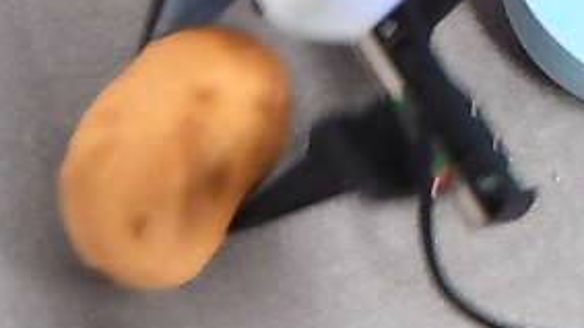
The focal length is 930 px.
Quick check: width of the orange-brown potato? [inches] Digits only. Answer: 2.2
what depth is the orange-brown potato at
[inches] Digits only. Answer: 11.1
Give me the longest visible dimension of the orange-brown potato. [inches] Digits only. Answer: 3.5
